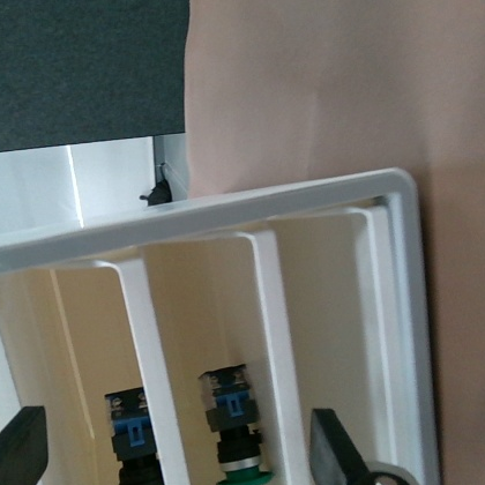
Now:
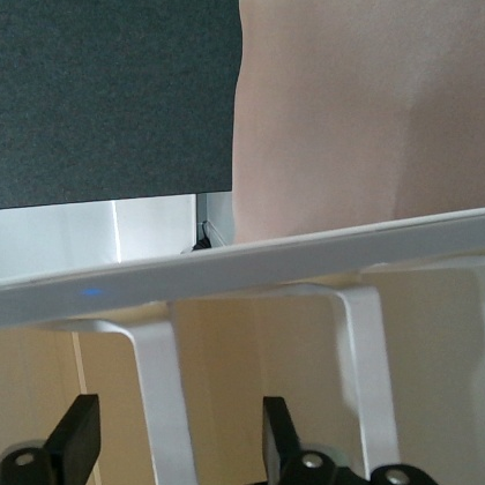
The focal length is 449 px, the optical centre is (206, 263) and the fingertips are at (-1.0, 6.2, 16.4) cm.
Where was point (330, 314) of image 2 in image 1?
[247, 249]
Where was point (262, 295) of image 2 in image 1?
[201, 238]
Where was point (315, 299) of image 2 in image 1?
[236, 240]
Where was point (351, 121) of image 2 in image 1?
[277, 90]
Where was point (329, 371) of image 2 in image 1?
[249, 289]
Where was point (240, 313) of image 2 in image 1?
[188, 250]
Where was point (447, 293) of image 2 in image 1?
[331, 231]
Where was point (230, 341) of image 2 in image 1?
[184, 271]
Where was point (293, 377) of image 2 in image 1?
[226, 292]
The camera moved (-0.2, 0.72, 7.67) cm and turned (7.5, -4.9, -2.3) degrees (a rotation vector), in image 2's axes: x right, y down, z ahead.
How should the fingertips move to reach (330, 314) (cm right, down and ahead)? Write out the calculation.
In image 1: (247, 249)
Lens distortion: small
Without the rotation = (247, 249) rotated by (-7.5, 4.9, 2.3) degrees = (286, 311)
Shift in x = 286 - 330 = -44 px
Pixels from centre = 286 - 206 = 80 px
Depth = (focal length · move right - pixels from centre · move ahead) / shift = (449 · (-0.2) - 80 · 7.67) / (-44) = (-89.8 - 613.6) / (-44) = -703.4 / (-44) = 16.0 cm
Right of the camera = (x - centre x) · depth / focal length = (330 - 206) · 16.0 / 449 = 4.4 cm
Down from the camera = (y - centre y) · depth / focal length = (314 - 263) · 16.0 / 449 = 1.8 cm
From the fingertips = (right, down, depth) - fingertips = (4.4, 1.8, 16.0) - (-1.0, 6.2, 16.4) = (5.4, -4.4, -0.4) cm
Between the fingers? no
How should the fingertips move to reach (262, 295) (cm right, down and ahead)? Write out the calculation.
In image 1: (201, 238)
Lens distortion: small
Without the rotation = (201, 238) rotated by (-7.5, 4.9, 2.3) degrees = (239, 297)
Shift in x = 239 - 262 = -23 px
Pixels from centre = 239 - 206 = 33 px
Depth = (focal length · move right - pixels from centre · move ahead) / shift = (449 · (-0.2) - 33 · 7.67) / (-23) = (-89.8 - 253.11) / (-23) = -342.91 / (-23) = 14.9 cm
Right of the camera = (x - centre x) · depth / focal length = (262 - 206) · 14.9 / 449 = 1.9 cm
Down from the camera = (y - centre y) · depth / focal length = (295 - 263) · 14.9 / 449 = 1.1 cm
From the fingertips = (right, down, depth) - fingertips = (1.9, 1.1, 14.9) - (-1.0, 6.2, 16.4) = (2.9, -5.1, -1.5) cm
Between the fingers? no
